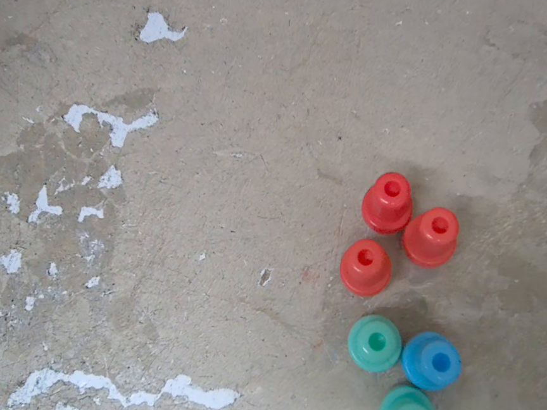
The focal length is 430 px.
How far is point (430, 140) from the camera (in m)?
0.240
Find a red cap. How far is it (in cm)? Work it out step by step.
Pixel: (389, 199)
Edge pixels: (387, 173), (387, 233)
Size in pixels = 233 - 173 = 60 px
Real size: about 3.0 cm
Distance = focal length * real size / size in pixels = 430 * 3.0 / 60 = 21.5 cm
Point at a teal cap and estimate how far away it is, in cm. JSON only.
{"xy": [376, 344], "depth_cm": 19.1}
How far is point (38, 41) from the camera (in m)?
0.286
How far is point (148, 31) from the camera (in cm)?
27.7
